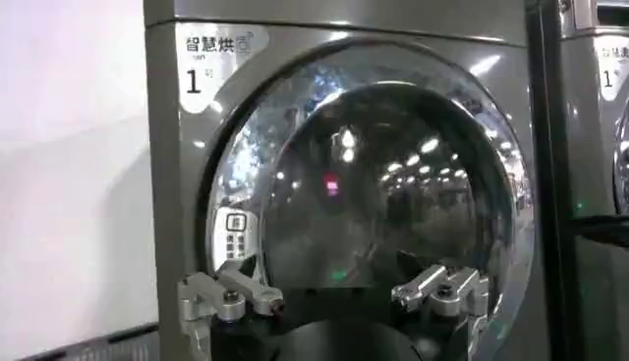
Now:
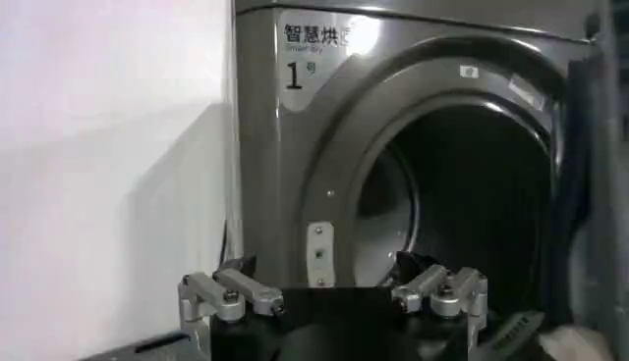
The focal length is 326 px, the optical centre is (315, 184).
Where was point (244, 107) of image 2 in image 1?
[152, 111]
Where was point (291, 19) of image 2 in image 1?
[190, 31]
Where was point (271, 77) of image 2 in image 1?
[173, 84]
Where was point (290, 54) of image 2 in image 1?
[189, 62]
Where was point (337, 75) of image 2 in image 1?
[233, 79]
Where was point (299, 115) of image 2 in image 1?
[198, 116]
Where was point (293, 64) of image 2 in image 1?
[192, 71]
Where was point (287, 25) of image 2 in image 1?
[187, 37]
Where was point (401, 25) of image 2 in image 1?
[296, 32]
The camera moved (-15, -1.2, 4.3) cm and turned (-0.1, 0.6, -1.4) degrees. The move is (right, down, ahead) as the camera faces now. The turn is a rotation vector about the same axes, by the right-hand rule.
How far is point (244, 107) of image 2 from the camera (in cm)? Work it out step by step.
In image 1: (152, 111)
Lens distortion: small
Without the rotation = (152, 111) rotated by (0.1, -0.6, 1.4) degrees = (149, 106)
Parallax in x = 149 − 244 = -95 px
Pixels from centre = 149 − 315 = -166 px
Depth = (focal length × move right − pixels from centre × move ahead) ÷ parallax = (326 × (-15) − (-166) × 4.3) ÷ (-95) = (-4890 − (-713.8)) ÷ (-95) = -4176.2 ÷ (-95) = 44.0 cm
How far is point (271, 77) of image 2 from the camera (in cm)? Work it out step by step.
In image 1: (173, 84)
Lens distortion: small
Without the rotation = (173, 84) rotated by (0.1, -0.6, 1.4) degrees = (171, 79)
Parallax in x = 171 − 271 = -100 px
Pixels from centre = 171 − 315 = -144 px
Depth = (focal length × move right − pixels from centre × move ahead) ÷ parallax = (326 × (-15) − (-144) × 4.3) ÷ (-100) = (-4890 − (-619.2)) ÷ (-100) = -4270.8 ÷ (-100) = 42.7 cm
